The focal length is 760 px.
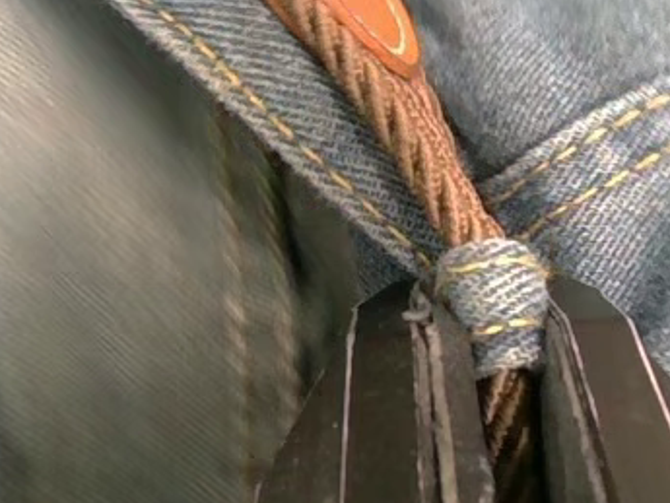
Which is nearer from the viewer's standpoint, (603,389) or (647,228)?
(603,389)

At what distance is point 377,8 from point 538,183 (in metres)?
0.031

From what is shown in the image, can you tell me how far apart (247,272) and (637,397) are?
2.56 inches

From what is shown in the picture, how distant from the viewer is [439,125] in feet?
0.312

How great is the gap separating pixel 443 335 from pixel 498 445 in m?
0.012

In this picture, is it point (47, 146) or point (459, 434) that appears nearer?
point (459, 434)

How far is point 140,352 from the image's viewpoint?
0.118m

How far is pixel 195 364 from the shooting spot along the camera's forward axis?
0.116 meters

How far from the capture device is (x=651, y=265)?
0.313 ft

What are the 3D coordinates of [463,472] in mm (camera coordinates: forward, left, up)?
(64, -11, -19)

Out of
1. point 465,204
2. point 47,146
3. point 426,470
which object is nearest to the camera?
point 426,470

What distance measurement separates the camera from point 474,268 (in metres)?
0.080

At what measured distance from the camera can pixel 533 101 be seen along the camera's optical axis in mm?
101

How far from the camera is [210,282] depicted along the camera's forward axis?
118 millimetres

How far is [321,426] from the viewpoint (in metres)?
0.068

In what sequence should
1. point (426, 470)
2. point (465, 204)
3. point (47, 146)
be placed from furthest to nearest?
point (47, 146)
point (465, 204)
point (426, 470)

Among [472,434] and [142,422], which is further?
[142,422]

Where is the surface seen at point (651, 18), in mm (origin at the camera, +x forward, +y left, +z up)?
(100, -44, 32)

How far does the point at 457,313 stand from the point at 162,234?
0.058 metres

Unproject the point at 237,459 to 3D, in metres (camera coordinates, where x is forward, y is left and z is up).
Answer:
(0.114, 0.014, -0.030)

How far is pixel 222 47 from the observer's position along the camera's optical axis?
9.3cm

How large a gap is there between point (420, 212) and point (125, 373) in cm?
5.5

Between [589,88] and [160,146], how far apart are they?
0.217ft
